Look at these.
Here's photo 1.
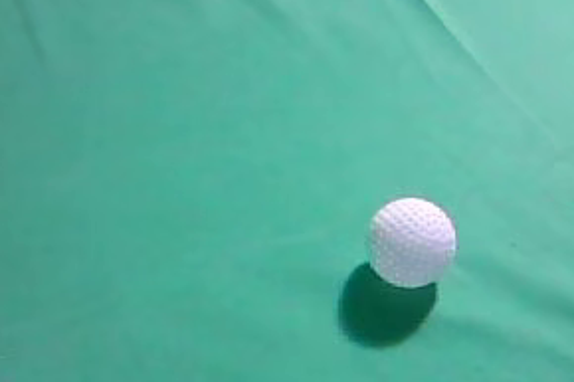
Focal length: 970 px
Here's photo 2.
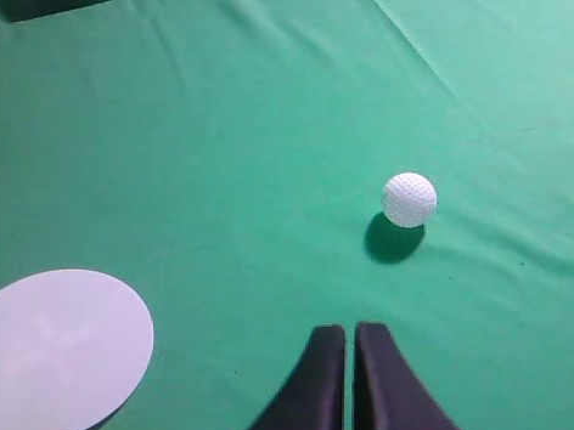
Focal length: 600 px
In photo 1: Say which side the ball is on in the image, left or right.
right
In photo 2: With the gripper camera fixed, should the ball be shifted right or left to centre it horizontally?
left
